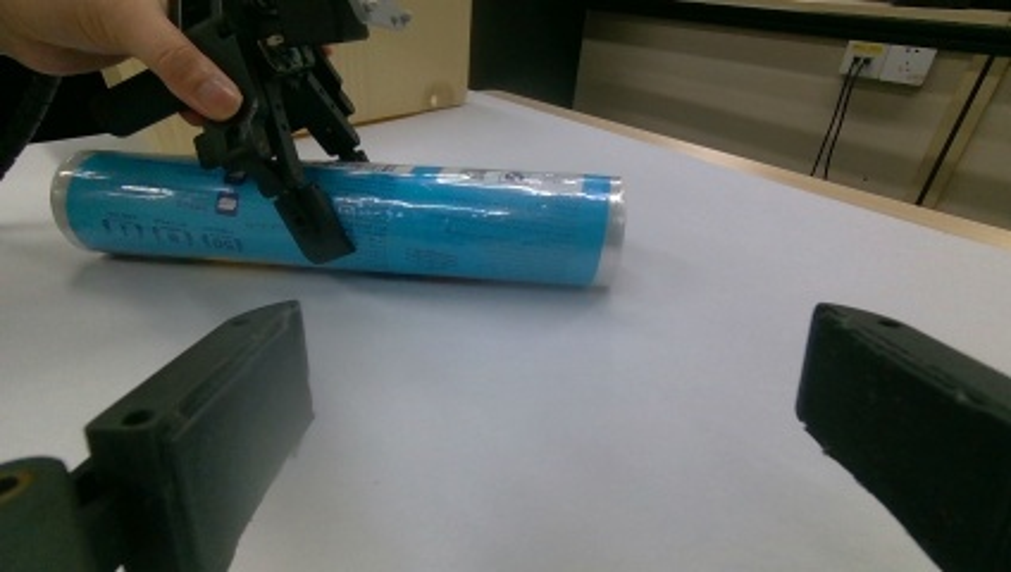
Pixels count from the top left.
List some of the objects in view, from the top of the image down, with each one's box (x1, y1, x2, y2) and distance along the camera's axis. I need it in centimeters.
cardboard box: [105, 0, 472, 155]; 53.4 cm
white power outlet: [839, 41, 889, 79]; 117.9 cm
white power outlet: [880, 45, 937, 86]; 115.7 cm

